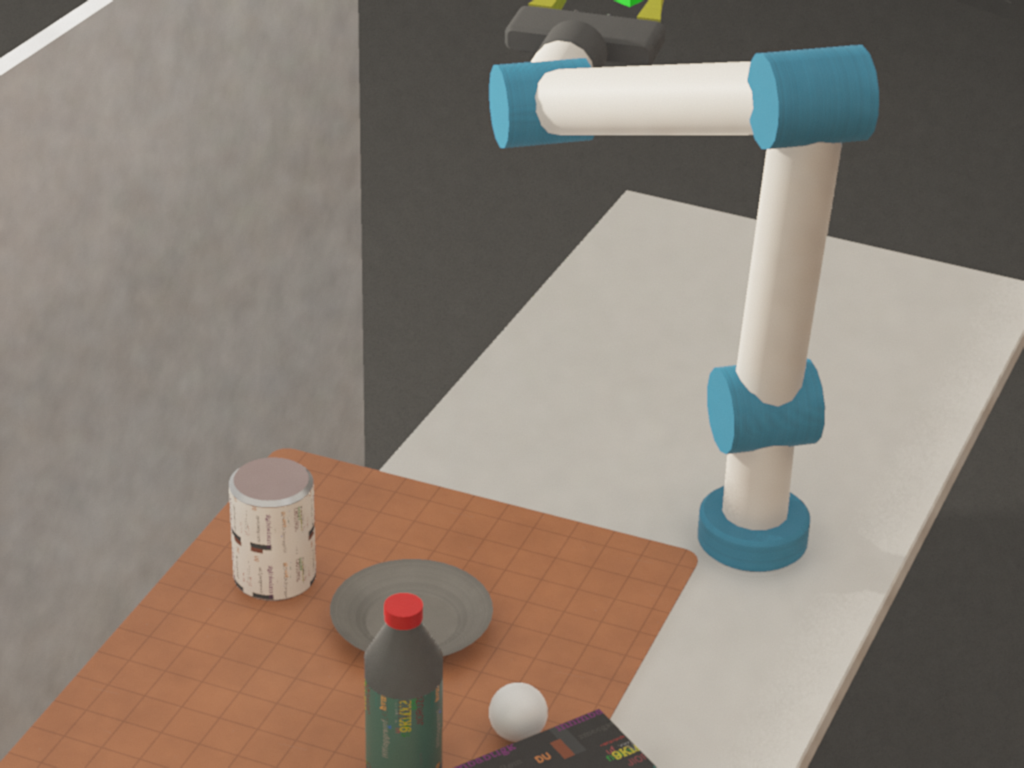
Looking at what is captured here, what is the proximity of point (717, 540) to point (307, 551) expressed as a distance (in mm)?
374

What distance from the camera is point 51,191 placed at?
2.293m

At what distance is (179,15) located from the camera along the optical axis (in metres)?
2.437

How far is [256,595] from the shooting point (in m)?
2.098

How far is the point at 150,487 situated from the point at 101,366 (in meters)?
0.215

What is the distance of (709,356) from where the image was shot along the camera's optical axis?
2.471 m

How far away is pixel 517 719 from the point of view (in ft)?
6.310

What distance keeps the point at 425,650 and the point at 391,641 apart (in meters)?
0.028

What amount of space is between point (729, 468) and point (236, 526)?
44.8cm

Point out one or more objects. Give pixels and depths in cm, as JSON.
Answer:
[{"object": "bottle", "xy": [403, 690], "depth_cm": 183.4}, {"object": "ball", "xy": [518, 711], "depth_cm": 192.3}]

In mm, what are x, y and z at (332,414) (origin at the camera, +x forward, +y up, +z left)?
(3043, -39, 231)

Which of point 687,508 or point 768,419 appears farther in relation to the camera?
point 687,508

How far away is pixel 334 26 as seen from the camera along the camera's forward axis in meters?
2.776

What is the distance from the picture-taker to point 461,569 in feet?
6.948

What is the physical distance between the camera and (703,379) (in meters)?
2.433

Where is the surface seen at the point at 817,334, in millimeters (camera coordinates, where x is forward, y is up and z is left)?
(2513, 53, -325)

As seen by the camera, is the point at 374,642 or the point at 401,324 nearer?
the point at 374,642

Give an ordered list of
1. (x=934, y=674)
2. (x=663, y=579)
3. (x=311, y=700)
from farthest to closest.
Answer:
(x=934, y=674) > (x=663, y=579) > (x=311, y=700)
